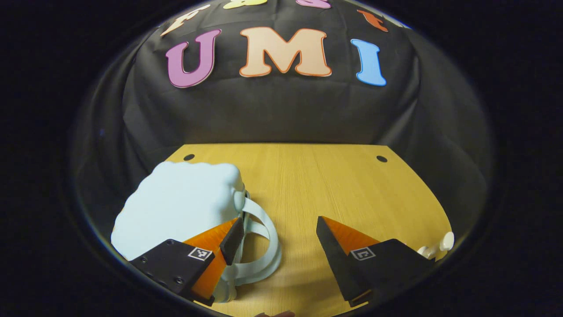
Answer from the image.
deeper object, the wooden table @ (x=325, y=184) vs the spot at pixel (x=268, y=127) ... spot at pixel (x=268, y=127)
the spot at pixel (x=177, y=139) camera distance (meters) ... 0.60
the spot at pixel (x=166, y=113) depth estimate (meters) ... 0.49
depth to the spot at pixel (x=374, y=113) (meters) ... 0.52
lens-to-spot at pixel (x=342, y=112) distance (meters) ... 0.53
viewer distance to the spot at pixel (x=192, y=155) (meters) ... 0.55
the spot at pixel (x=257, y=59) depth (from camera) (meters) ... 0.38
